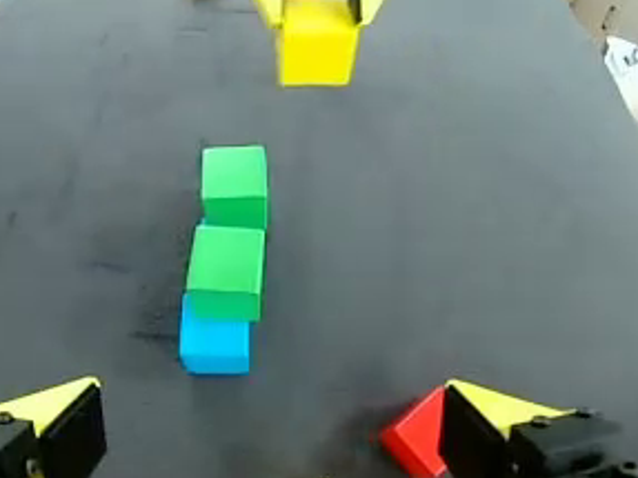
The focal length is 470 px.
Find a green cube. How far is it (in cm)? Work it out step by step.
Location: (227, 256)
Opposite edges: (222, 320), (229, 227)
Apparent size = sqrt((229 - 222)^2 + (320 - 227)^2) = 93 px
True size ≈ 4.0 cm
Depth = focal length * true size / apparent size = 470 * 4.0 / 93 = 20.2 cm
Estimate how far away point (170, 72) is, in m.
0.352
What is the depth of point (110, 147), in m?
0.306
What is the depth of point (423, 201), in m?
0.285
